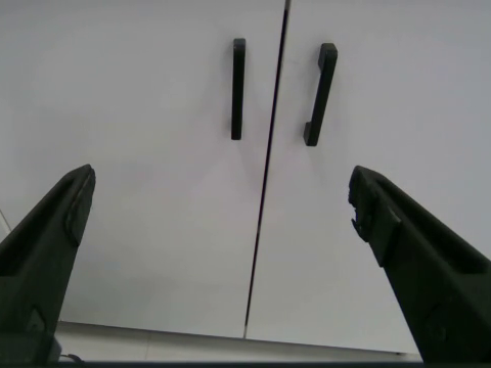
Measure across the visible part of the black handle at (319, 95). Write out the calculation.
Real size: about 11.3 cm
Edges: (310, 145), (330, 42)
Size in the image = sqrt((330 - 310)^2 + (145 - 42)^2) = 105 px
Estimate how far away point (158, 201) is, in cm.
48.8
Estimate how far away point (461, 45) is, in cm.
32.7
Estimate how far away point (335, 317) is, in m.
0.65
